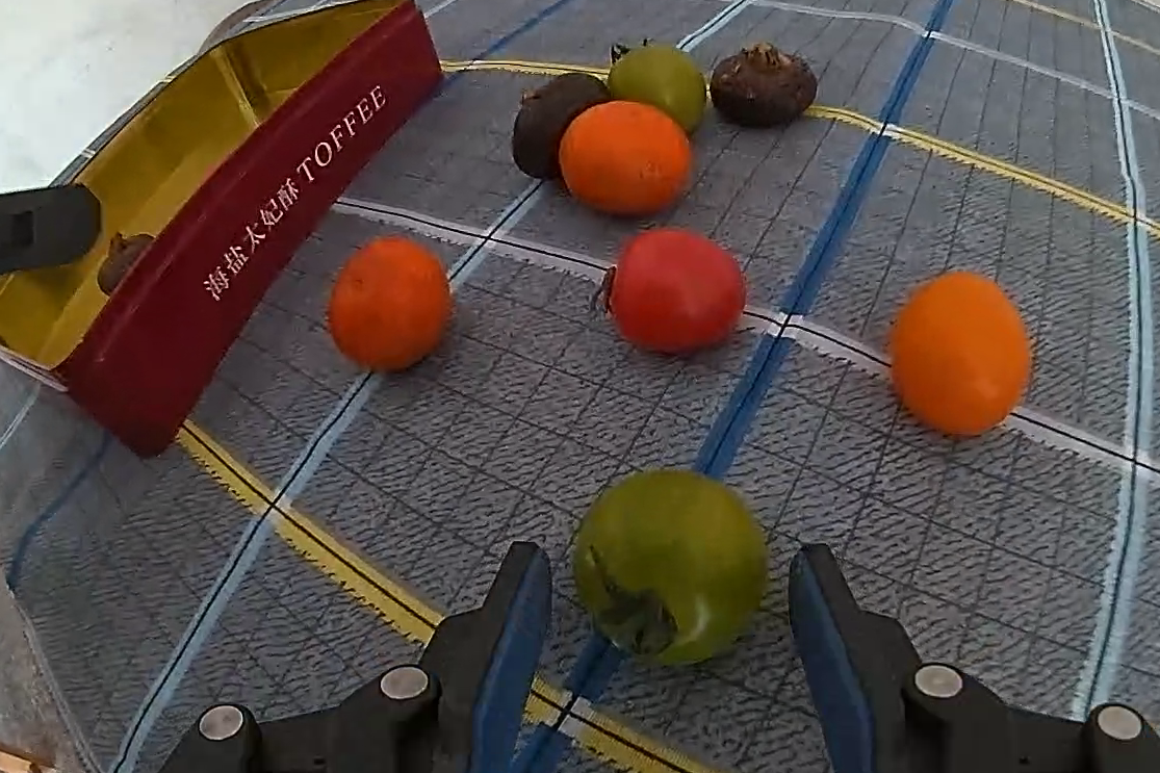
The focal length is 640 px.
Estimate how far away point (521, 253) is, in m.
0.197
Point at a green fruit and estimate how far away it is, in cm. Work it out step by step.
Pixel: (669, 550)
Edges: (573, 566), (767, 566)
Apparent size = 767 − 573 = 194 px
Actual size ≈ 3.5 cm
Distance = focal length × actual size ÷ apparent size = 640 × 3.5 ÷ 194 = 11.5 cm
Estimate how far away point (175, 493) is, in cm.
15.9
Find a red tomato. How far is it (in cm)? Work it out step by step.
Pixel: (674, 292)
Edges: (617, 265), (736, 325)
Apparent size = √((736 − 617)² + (325 − 265)²) = 133 px
Actual size ≈ 3.3 cm
Distance = focal length × actual size ÷ apparent size = 640 × 3.3 ÷ 133 = 15.9 cm
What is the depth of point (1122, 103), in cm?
23.0
